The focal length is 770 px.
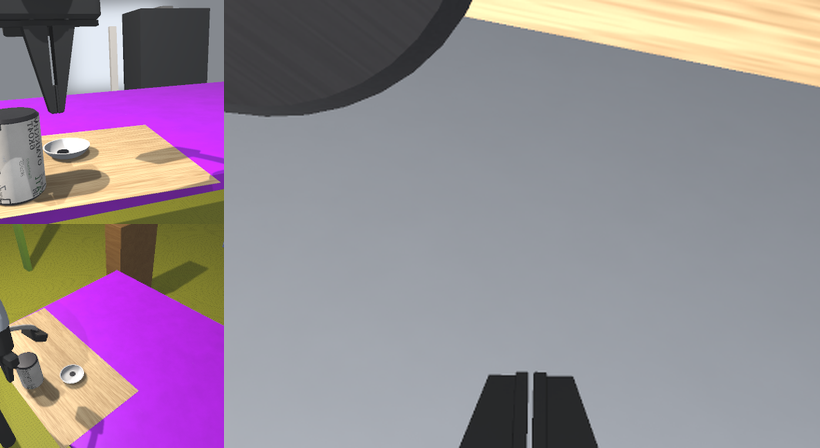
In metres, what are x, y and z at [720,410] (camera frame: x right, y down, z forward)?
(0.148, 0.138, 0.571)

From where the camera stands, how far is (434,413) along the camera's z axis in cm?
53.3

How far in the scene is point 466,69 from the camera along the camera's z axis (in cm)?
95.4

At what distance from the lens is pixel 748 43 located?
0.22m

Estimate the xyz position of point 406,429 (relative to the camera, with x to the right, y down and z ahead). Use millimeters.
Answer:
(-76, 136, 520)

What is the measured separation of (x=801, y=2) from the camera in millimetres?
215

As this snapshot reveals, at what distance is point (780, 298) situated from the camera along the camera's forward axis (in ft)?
2.25

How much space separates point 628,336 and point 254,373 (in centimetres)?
28.2

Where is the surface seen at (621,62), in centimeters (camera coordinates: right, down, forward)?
(13.6, -22.2, 104.0)

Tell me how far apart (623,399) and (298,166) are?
15.09 inches

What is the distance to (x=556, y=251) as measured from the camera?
27.25 inches

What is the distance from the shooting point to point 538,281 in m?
0.66

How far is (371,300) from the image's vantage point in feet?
2.00

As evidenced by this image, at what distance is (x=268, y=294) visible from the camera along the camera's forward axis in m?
0.60
